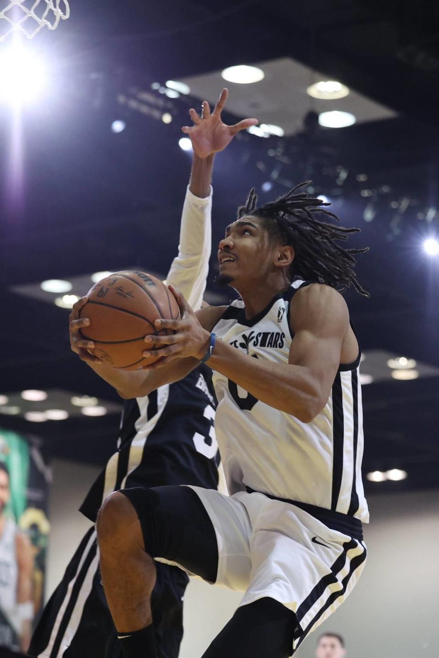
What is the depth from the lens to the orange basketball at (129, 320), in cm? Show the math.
Edge pixels: (79, 317), (180, 317)
Actual span across the view ≈ 29.6 cm
Apparent span = 180 − 79 = 101 px
Focal length ≈ 1020 px
Depth = focal length × actual span ÷ apparent span = 1020 × 29.6 ÷ 101 = 298.9 cm
